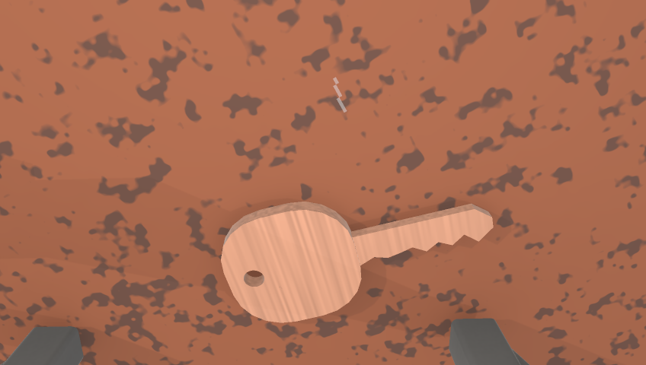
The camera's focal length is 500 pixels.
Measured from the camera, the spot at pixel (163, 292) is 10.1 centimetres away.
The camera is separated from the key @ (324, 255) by 9.4 centimetres.
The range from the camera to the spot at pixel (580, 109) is 8.6 centimetres.
